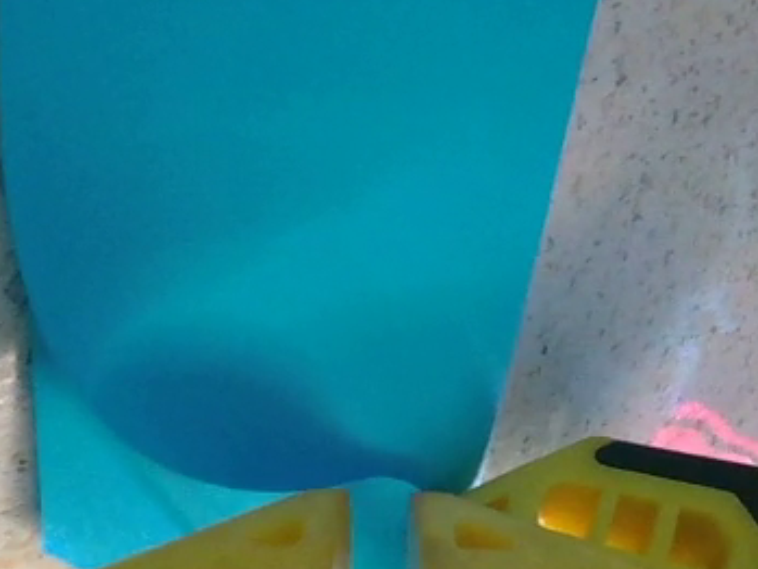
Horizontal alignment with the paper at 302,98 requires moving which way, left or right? left
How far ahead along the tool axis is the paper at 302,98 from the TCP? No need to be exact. 4 cm
